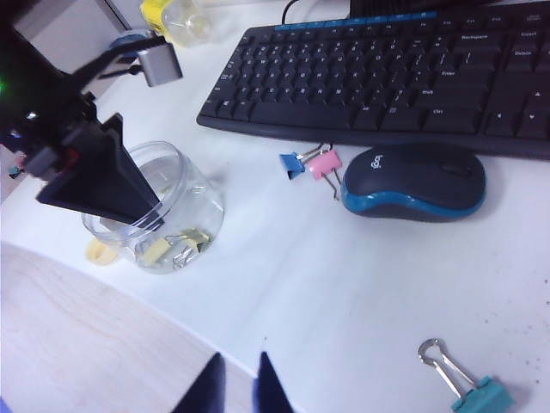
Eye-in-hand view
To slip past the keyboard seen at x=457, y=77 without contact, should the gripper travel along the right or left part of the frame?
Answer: Left
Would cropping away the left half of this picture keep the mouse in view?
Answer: Yes
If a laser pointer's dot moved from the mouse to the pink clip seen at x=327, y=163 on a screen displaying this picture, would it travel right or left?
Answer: Left
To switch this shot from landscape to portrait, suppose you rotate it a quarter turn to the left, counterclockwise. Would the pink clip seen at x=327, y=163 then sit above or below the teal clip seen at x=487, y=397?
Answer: Below
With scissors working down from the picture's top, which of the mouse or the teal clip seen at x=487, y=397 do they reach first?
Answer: The mouse
